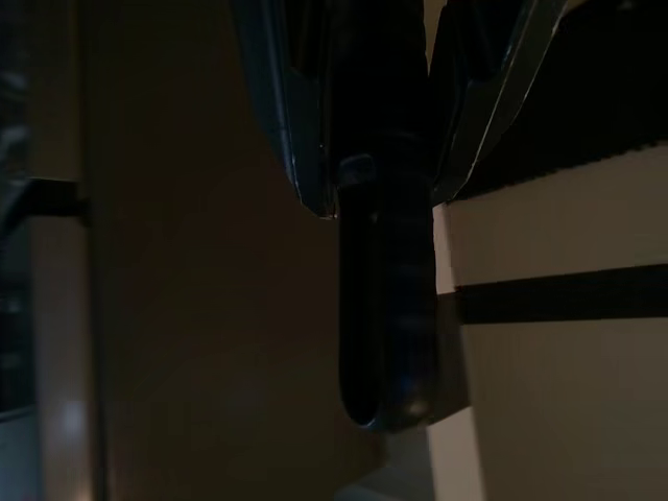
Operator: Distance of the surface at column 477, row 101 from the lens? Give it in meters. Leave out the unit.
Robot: 0.072
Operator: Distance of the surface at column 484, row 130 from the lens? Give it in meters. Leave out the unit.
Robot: 0.078
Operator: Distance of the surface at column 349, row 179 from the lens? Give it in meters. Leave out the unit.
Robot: 0.078
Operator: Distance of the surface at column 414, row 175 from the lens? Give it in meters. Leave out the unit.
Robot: 0.077
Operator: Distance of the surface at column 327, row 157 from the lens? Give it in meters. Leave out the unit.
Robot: 0.080
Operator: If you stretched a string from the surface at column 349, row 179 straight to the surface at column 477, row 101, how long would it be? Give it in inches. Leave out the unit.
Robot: 1.0
